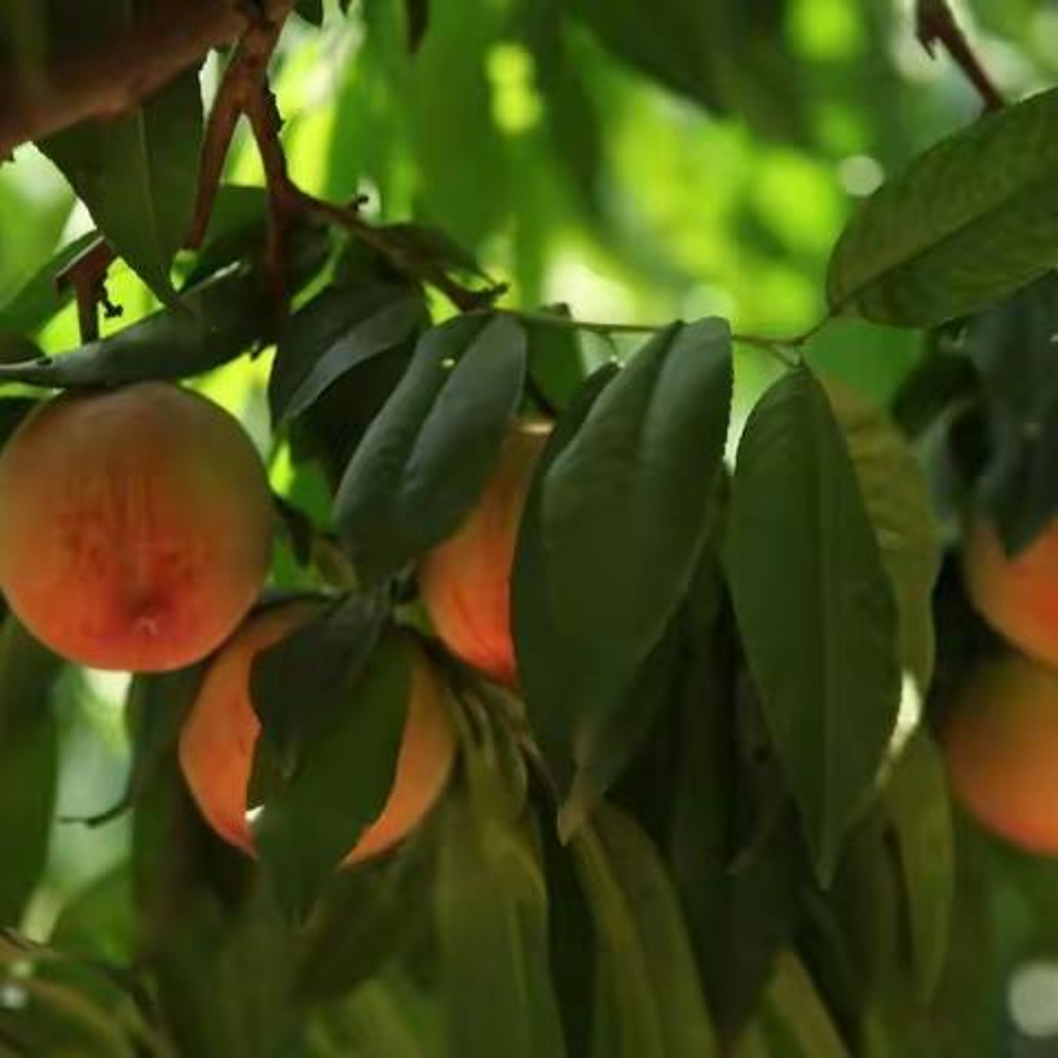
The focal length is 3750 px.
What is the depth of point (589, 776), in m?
0.878
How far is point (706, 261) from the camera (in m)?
1.216
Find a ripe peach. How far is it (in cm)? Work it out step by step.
Location: (241, 728)
Opposite edges: (186, 721), (450, 763)
Apparent size = sqrt((450 - 186)^2 + (763 - 721)^2) = 267 px
Actual size: about 7.0 cm
Depth = focal length * actual size / apparent size = 3750 * 7.0 / 267 = 98.3 cm
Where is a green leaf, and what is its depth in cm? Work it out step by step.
Location: (814, 607)
Opposite edges: (783, 378), (832, 871)
Apparent size = sqrt((832 - 783)^2 + (871 - 378)^2) = 495 px
Actual size: about 11.2 cm
Depth = focal length * actual size / apparent size = 3750 * 11.2 / 495 = 84.8 cm
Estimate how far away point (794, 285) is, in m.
1.180
